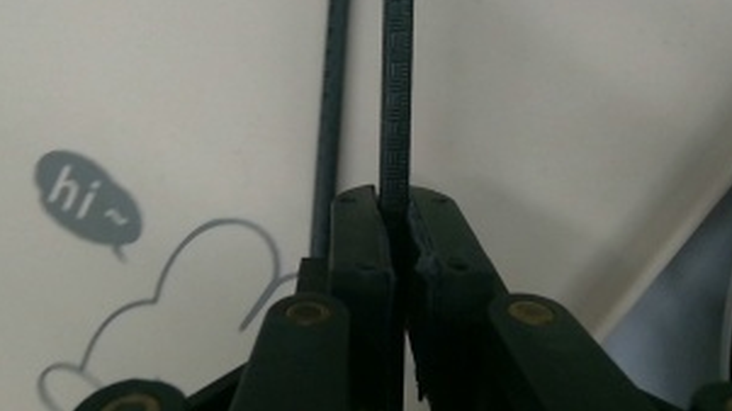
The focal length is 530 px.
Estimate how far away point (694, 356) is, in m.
0.120
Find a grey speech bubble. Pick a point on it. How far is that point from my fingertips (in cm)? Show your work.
Where the fingertips would meet: at (386, 229), depth ~ 11.2 cm
Grey speech bubble: at (88, 205), depth ~ 13.3 cm
Ahead = object depth - fingertip depth = 13.3 - 11.2 = 2.1 cm
Right of the fingertips ~ -7.3 cm
Down from the fingertips ~ -0.5 cm
Total distance = sqrt(ahead**2 + right**2 + down**2) = sqrt(2.1**2 + (-7.3)**2 + (-0.5)**2) = 7.6 cm
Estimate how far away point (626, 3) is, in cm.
11.6
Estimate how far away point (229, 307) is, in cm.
12.9
